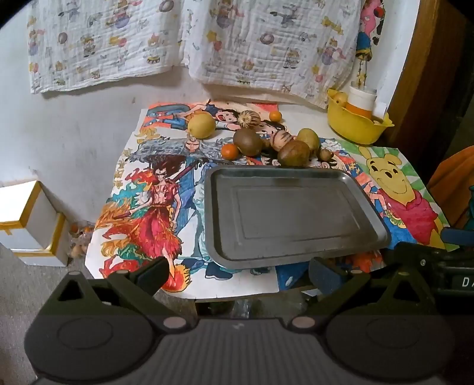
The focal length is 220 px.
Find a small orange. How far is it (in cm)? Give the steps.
Position in the image: (229, 151)
Opposite edges: (220, 151), (239, 151)
Apparent span = 239 − 220 = 19 px
Real span ≈ 3.6 cm
Distance from the camera = focal length × real span ÷ apparent span = 220 × 3.6 ÷ 19 = 41.7 cm
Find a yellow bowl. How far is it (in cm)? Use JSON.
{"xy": [354, 127], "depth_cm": 49.2}
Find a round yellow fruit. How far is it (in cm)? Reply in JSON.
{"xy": [201, 126], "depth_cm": 42.9}
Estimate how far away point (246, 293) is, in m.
0.254
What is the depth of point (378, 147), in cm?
55.5
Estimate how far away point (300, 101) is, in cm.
59.2
